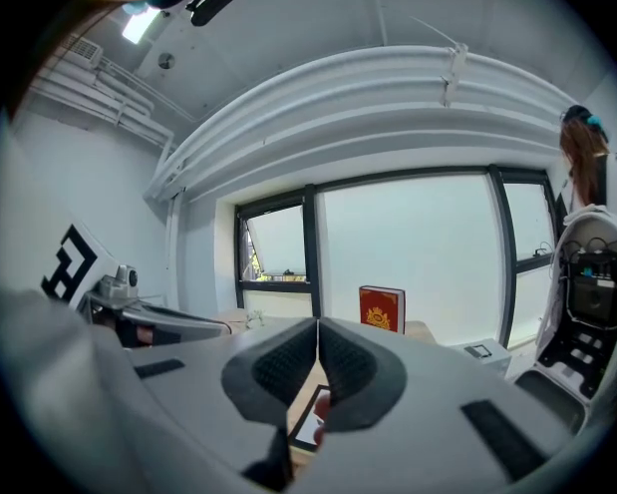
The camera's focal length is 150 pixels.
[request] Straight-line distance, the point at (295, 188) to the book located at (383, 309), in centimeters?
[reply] 121.5 cm
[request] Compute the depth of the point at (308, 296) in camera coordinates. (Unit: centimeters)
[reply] 126.3 cm
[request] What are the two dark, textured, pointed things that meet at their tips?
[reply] They are the fingers of the gripper.
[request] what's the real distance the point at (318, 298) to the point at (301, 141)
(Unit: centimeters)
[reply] 124.4 cm
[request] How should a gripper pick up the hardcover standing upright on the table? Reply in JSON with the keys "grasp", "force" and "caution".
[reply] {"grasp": "close the jaws across its thickness, on the front and back covers", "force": "firm but gentle", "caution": "keep it closed and avoid knocking it over"}
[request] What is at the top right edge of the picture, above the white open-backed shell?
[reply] It is the back of a head with long brown hair.
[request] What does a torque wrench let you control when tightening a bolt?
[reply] How much turning force is applied
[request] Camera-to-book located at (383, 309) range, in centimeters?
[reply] 43.8 cm
